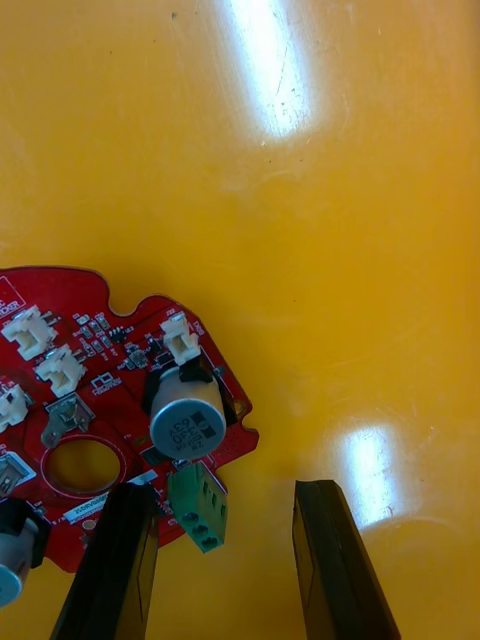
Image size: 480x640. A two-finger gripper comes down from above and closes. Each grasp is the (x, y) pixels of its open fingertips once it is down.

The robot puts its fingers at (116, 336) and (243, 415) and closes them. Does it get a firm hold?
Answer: Yes

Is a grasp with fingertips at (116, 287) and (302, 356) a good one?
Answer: No

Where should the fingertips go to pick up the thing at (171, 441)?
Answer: [[99, 358], [268, 396]]

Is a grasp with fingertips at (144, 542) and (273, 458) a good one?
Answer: Yes

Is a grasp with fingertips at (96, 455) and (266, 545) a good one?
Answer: Yes

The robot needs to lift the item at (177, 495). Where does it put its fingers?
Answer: [[147, 520], [252, 469]]

